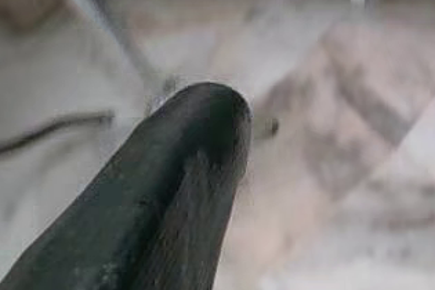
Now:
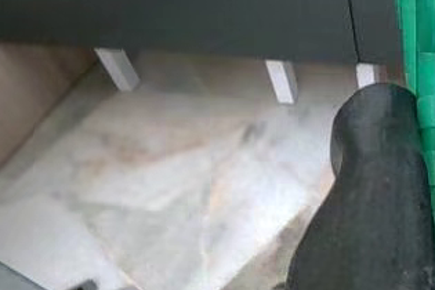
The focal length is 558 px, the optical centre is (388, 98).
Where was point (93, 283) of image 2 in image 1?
[110, 113]
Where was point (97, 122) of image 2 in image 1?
[116, 1]
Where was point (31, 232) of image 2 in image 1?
[57, 78]
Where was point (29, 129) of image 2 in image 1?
[57, 2]
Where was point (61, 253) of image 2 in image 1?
[84, 94]
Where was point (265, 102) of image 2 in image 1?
out of view
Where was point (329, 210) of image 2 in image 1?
on the gripper
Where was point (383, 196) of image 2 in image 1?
on the gripper
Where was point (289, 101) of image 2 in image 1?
out of view
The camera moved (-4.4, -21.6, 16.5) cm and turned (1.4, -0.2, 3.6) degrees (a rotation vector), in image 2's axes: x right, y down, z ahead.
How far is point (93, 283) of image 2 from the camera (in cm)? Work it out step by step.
Same point in image 1: (110, 113)
Lens distortion: small
Without the rotation = (110, 113) rotated by (-1.4, 0.2, -3.6) degrees = (114, 144)
Shift in y = 144 − 283 = -139 px
Pixels from centre = 144 − 98 = 46 px
Depth = (focal length × move down − pixels from centre × move ahead) / shift = (558 × (-21.6) − 46 × 16.5) / (-139) = (-12052.8 − 759) / (-139) = -12811.8 / (-139) = 92.2 cm
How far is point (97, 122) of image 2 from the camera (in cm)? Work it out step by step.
Same point in image 1: (116, 1)
Lens distortion: small
Without the rotation = (116, 1) rotated by (-1.4, 0.2, -3.6) degrees = (114, 32)
Shift in y = 32 − 122 = -90 px
Pixels from centre = 32 − 98 = -66 px
Depth = (focal length × move down − pixels from centre × move ahead) / shift = (558 × (-21.6) − (-66) × 16.5) / (-90) = (-12052.8 − (-1089)) / (-90) = -10963.8 / (-90) = 121.8 cm
